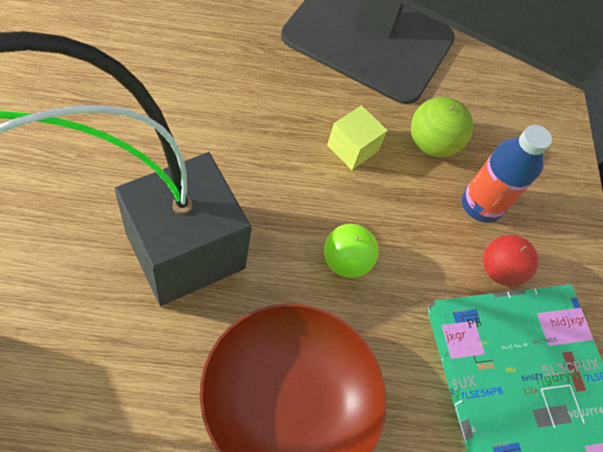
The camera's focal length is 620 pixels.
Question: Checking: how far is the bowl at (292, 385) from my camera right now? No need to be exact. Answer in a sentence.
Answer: The camera is separated from the bowl at (292, 385) by 26 inches.

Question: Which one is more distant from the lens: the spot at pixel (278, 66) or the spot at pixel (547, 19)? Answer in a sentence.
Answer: Between the spot at pixel (278, 66) and the spot at pixel (547, 19), the object deeper in the scene is the spot at pixel (278, 66).

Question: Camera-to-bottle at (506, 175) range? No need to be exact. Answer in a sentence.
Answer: The distance from the camera to the bottle at (506, 175) is 28 inches.

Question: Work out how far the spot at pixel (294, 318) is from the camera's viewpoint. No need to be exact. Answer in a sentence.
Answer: Judging by eye, the spot at pixel (294, 318) is 26 inches from the camera.

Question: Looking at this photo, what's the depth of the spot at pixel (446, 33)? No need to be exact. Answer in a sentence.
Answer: The estimated depth of the spot at pixel (446, 33) from the camera is 36 inches.

